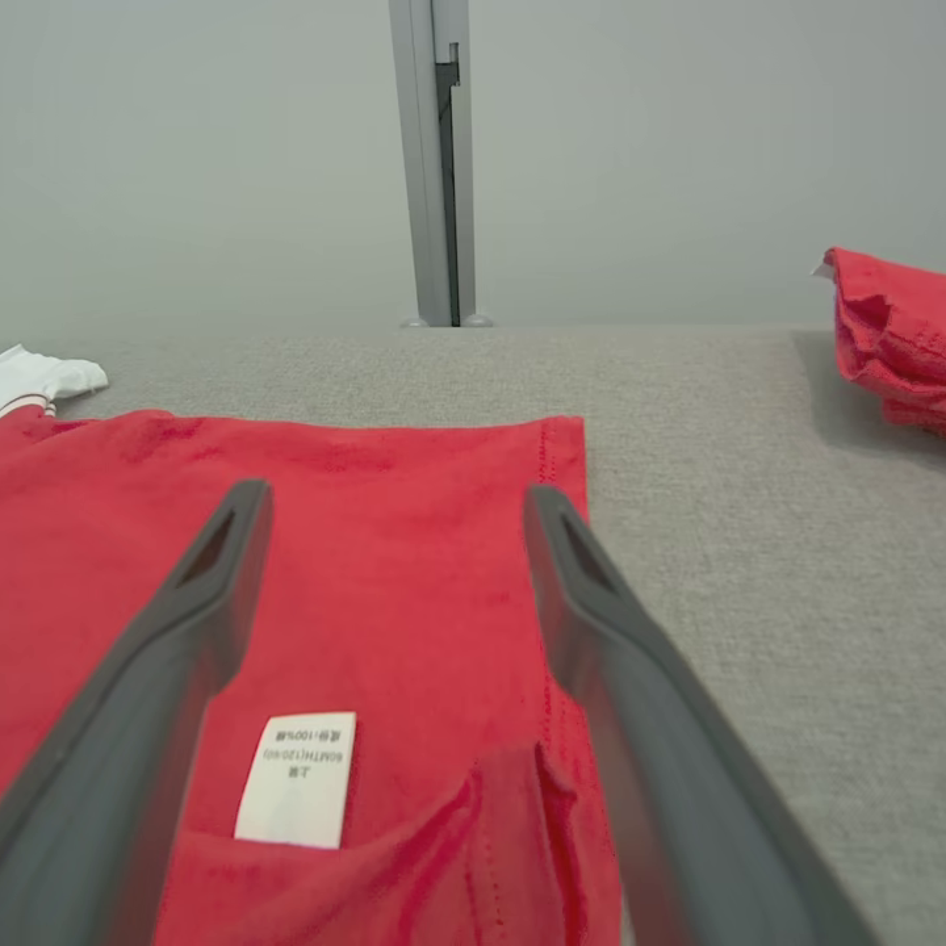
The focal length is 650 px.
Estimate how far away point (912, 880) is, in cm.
13.8
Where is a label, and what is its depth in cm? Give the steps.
Location: (300, 766)
Opposite edges: (287, 843), (302, 715)
Span in the image = √((302 - 287)² + (843 - 715)²) = 129 px
True span ≈ 3.1 cm
Distance = focal length × true span / span in the image = 650 × 3.1 / 129 = 15.6 cm
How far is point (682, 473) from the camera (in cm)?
25.5
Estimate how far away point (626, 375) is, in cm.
33.3
